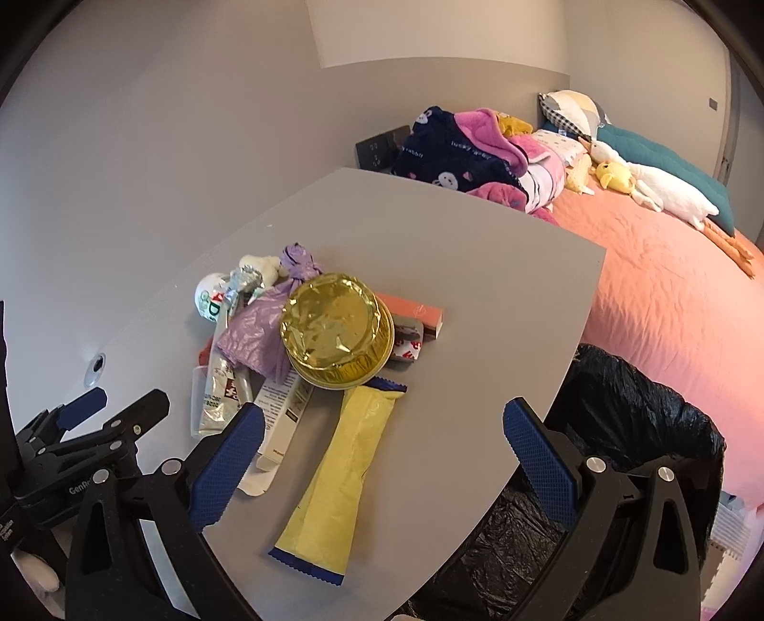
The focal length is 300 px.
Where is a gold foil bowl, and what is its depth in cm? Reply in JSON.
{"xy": [338, 335], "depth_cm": 18.3}
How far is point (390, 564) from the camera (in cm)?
13.9
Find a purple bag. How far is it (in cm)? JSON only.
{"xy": [250, 341], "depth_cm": 20.7}
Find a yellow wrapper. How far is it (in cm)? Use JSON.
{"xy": [314, 544], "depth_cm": 13.1}
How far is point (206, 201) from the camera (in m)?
0.37
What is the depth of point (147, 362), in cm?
27.2
